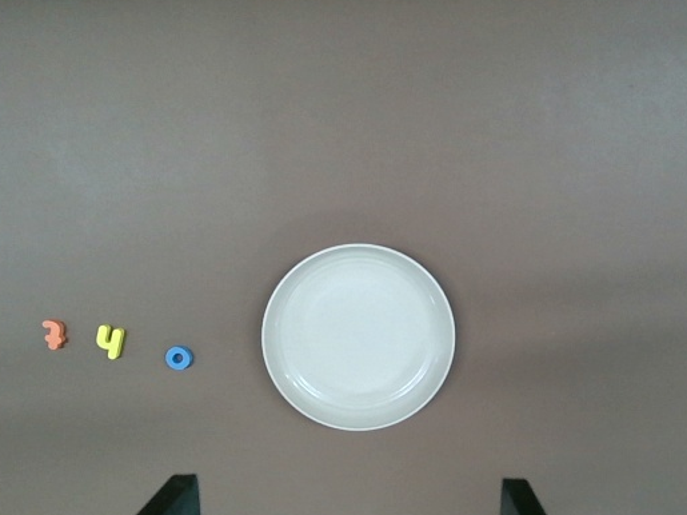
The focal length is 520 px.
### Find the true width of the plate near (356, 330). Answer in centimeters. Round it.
20 cm.

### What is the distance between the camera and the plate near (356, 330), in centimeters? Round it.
55 cm.

